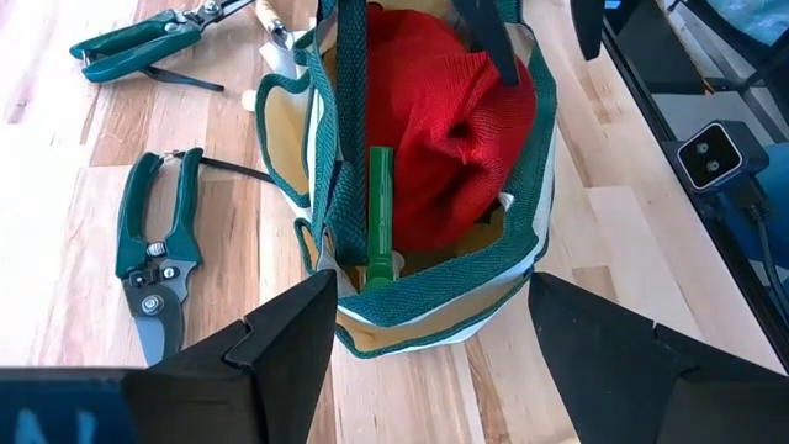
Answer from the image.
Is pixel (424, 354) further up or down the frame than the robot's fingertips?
down
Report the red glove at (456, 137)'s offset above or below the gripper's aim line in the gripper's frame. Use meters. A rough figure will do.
0.03 meters up
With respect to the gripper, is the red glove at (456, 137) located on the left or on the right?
right
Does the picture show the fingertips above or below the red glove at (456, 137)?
below
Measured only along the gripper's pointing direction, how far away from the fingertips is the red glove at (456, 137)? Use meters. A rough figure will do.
approx. 0.06 meters
